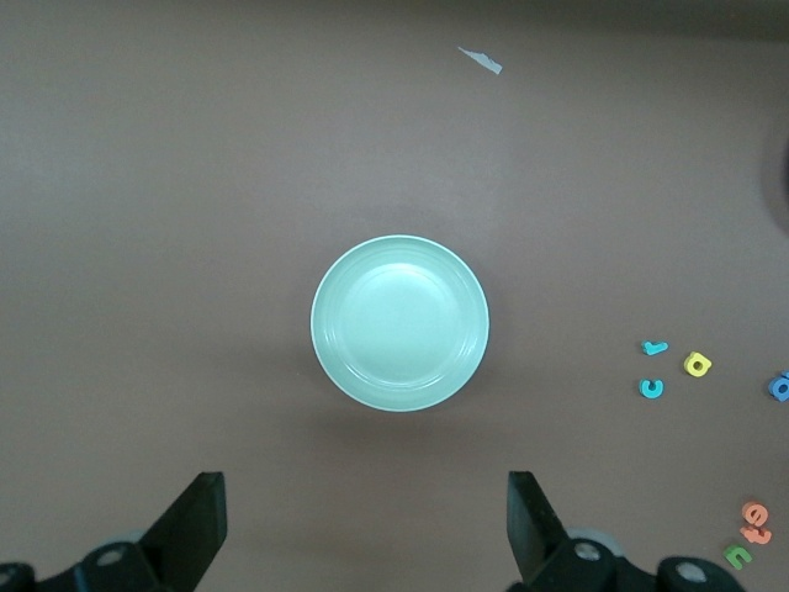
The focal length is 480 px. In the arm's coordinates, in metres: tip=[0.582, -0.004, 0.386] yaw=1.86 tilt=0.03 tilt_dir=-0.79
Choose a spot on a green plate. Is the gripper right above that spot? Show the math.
Green plate: at (398, 323)
Spot straight below the gripper: (399, 320)
Gap right in the picture ≈ 0.000 m
Gap up in the picture ≈ -0.003 m
Picture right, in the arm's axes = (cos(yaw), sin(yaw)) = (cos(1.86), sin(1.86)) = (-0.285, 0.958)
Picture up, in the arm's axes = (-sin(yaw), cos(yaw)) = (-0.958, -0.285)
Move = gap right · picture right + gap up · picture up = 0.000 · (-0.285, 0.958) + (-0.003) · (-0.958, -0.285) = (0.003, 0.001) m
Target = tip + move = (0.582, -0.004) + (0.003, 0.001) = (0.585, -0.003) m
Distance to move = √(0.003² + 0.001²) = 0.003 m
Lined up (within 0.02 m)? 0.003 < 0.02, so yes
